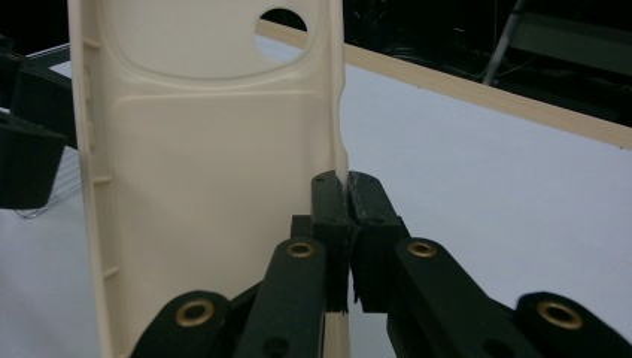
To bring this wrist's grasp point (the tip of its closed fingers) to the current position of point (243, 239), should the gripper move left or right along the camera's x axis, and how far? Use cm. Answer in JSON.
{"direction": "left", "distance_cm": 3.1}

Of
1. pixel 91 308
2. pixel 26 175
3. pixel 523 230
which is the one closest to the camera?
pixel 26 175

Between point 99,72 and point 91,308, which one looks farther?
point 91,308

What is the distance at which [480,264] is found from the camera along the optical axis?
8.60 inches

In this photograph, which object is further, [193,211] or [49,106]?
[49,106]

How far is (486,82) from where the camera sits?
1.518 m

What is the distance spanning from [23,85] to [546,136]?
38.9 centimetres

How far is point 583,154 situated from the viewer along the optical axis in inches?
11.73

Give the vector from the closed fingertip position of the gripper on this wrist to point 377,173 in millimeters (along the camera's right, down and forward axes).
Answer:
(45, -11, 169)

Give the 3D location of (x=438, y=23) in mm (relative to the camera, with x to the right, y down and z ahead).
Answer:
(623, -783, 1626)

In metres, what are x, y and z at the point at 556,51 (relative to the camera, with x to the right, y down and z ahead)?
(1.012, -0.532, 1.348)

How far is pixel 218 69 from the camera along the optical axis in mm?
95

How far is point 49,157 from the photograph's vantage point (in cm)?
8.6

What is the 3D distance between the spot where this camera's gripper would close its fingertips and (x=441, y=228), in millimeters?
156

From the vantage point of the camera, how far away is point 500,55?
55.99 inches

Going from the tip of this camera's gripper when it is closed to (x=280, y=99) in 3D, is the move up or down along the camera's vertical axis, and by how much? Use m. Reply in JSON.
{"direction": "up", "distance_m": 0.030}

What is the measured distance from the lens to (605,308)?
198 mm

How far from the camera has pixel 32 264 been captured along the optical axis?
0.217 meters

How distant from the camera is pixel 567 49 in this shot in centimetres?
132.4

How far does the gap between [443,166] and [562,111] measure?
22.3 cm

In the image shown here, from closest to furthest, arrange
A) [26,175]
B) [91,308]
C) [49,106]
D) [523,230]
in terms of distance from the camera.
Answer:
[26,175]
[49,106]
[91,308]
[523,230]

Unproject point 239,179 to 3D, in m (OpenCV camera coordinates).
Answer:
(-0.023, 0.000, 0.098)

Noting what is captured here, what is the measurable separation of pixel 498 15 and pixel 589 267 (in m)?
1.643

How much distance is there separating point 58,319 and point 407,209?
0.240 m

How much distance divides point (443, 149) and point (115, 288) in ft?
0.920

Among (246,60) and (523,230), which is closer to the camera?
(246,60)

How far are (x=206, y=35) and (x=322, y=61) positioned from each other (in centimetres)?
3.5
